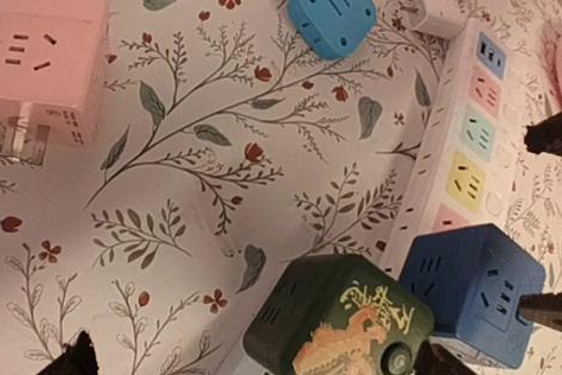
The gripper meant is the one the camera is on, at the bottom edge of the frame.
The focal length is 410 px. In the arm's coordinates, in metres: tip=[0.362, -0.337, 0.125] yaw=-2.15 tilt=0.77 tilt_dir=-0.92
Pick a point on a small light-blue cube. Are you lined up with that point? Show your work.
Small light-blue cube: at (331, 10)
Going straight down, the gripper lands at: (186, 320)
Error right in the image ≈ 0.082 m
Error up in the image ≈ 0.194 m
Image right, in the arm's axes = (cos(yaw), sin(yaw)) = (cos(-2.15), sin(-2.15)) = (-0.547, -0.837)
Image up, in the arm's axes = (-sin(yaw), cos(yaw)) = (0.837, -0.547)
Move = error right × image right + error up × image up = 0.082 × (-0.547, -0.837) + 0.194 × (0.837, -0.547) = (0.118, -0.175) m
Target = tip + move = (0.362, -0.337) + (0.118, -0.175) = (0.480, -0.512) m
Length of the move = √(0.118² + (-0.175)²) = 0.211 m
Lined up (within 0.02 m)? 0.211 ≥ 0.02, so no
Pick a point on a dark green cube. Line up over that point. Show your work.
Dark green cube: at (338, 330)
Going straight down, the gripper lands at: (186, 320)
Error right in the image ≈ 0.043 m
Error up in the image ≈ 0.004 m
Image right, in the arm's axes = (cos(yaw), sin(yaw)) = (cos(-2.15), sin(-2.15)) = (-0.547, -0.837)
Image up, in the arm's axes = (-sin(yaw), cos(yaw)) = (0.837, -0.547)
Move = error right × image right + error up × image up = 0.043 × (-0.547, -0.837) + 0.004 × (0.837, -0.547) = (-0.020, -0.038) m
Target = tip + move = (0.362, -0.337) + (-0.020, -0.038) = (0.342, -0.375) m
Length of the move = √((-0.020)² + (-0.038)²) = 0.043 m
Lined up already (within 0.02 m)? 0.043 ≥ 0.02, so no
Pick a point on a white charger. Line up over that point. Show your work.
White charger: at (433, 10)
Going straight down, the gripper lands at: (186, 320)
Error right in the image ≈ 0.177 m
Error up in the image ≈ 0.222 m
Image right, in the arm's axes = (cos(yaw), sin(yaw)) = (cos(-2.15), sin(-2.15)) = (-0.547, -0.837)
Image up, in the arm's axes = (-sin(yaw), cos(yaw)) = (0.837, -0.547)
Move = error right × image right + error up × image up = 0.177 × (-0.547, -0.837) + 0.222 × (0.837, -0.547) = (0.089, -0.270) m
Target = tip + move = (0.362, -0.337) + (0.089, -0.270) = (0.451, -0.607) m
Length of the move = √(0.089² + (-0.270)²) = 0.284 m
Lined up already (within 0.02 m)? 0.284 ≥ 0.02, so no
